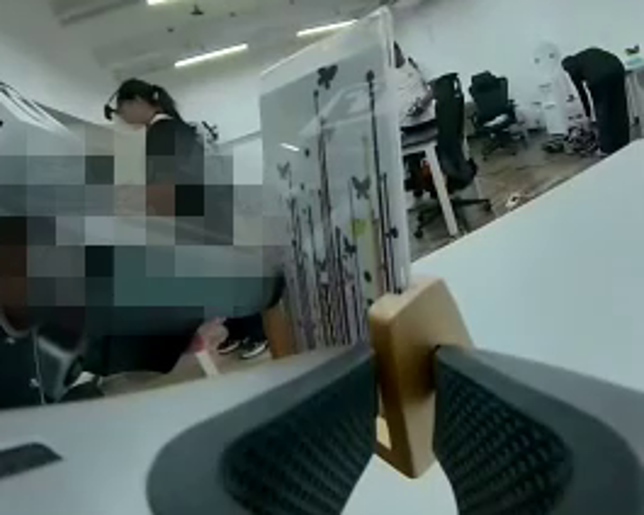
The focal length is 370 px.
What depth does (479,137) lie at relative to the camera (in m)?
4.668

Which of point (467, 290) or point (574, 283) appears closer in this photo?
point (574, 283)

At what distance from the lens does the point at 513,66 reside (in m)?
4.391

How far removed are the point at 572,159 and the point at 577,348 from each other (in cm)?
357.7

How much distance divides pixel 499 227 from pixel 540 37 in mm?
4914

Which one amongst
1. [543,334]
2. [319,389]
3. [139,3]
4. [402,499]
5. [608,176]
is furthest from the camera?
[139,3]

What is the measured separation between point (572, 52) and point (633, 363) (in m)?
4.978

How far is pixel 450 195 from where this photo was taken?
2915 mm

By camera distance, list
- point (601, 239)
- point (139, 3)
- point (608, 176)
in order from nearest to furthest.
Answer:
point (601, 239)
point (608, 176)
point (139, 3)

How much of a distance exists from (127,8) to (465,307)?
5.885m

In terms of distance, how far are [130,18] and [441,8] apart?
16.948 ft

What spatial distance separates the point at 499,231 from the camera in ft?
2.059

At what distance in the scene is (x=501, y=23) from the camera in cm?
423.4

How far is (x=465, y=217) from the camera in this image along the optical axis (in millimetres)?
2888

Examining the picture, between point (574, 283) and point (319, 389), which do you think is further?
point (574, 283)

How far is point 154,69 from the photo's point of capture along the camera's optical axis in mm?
5866

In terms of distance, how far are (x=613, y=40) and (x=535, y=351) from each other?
463.7 cm

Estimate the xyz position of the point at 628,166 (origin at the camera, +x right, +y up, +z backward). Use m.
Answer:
(0.673, 0.177, -0.617)

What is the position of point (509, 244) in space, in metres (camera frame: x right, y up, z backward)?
(0.314, 0.014, -0.574)

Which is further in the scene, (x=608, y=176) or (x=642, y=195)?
(x=608, y=176)

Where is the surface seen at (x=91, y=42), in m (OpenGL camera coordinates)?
(-3.700, 3.005, -4.781)

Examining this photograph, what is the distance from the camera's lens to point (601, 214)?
50.8 cm

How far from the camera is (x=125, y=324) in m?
0.180
